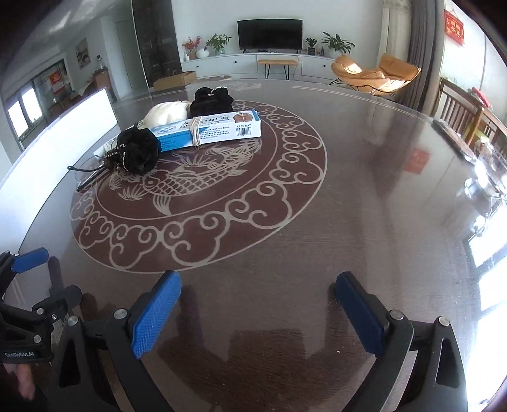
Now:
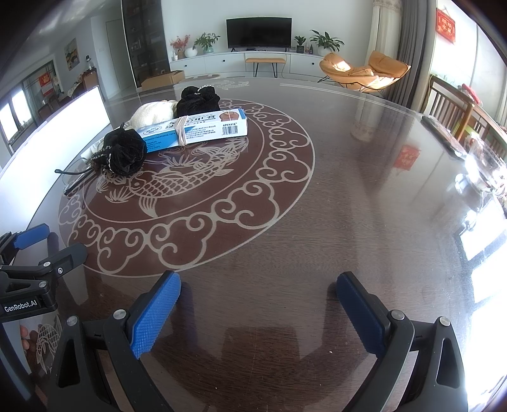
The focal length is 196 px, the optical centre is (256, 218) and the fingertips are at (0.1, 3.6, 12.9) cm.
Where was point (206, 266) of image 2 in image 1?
[218, 264]
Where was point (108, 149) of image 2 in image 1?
[122, 147]
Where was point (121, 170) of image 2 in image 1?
[136, 168]
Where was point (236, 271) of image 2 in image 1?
[249, 269]
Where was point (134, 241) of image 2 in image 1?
[148, 237]
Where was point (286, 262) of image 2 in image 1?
[297, 261]
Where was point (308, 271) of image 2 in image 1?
[319, 271]
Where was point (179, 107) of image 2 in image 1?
[193, 107]
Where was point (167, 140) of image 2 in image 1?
[181, 140]
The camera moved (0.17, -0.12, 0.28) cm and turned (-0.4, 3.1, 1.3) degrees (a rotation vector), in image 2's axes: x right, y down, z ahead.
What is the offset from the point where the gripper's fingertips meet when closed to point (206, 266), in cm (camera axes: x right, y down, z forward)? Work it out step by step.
Match in image 1: (218, 264)
Lens distortion: small
Corrected for the turn = (218, 264) rotated by (0.4, -3.1, -1.3) degrees = (208, 264)
Parallax in x = 208 - 206 = 2 px, too small to triangulate
Depth ≈ 12.4 cm
Right of the camera ≈ -3.3 cm
Down from the camera ≈ 3.2 cm
From the fingertips = (right, down, depth) - fingertips = (-3.3, 3.2, 12.4) - (0.1, 3.6, 12.9) = (-3.4, -0.4, -0.5) cm
Is that point where the fingertips would close? maybe
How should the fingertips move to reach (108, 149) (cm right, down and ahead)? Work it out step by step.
Match in image 1: (122, 147)
Lens distortion: too large to triangulate
Depth ≈ 16.1 cm
Right of the camera ≈ -16.4 cm
Down from the camera ≈ -7.7 cm
From the fingertips = (right, down, depth) - fingertips = (-16.4, -7.7, 16.1) - (0.1, 3.6, 12.9) = (-16.5, -11.3, 3.2) cm
Is that point where the fingertips would close? no
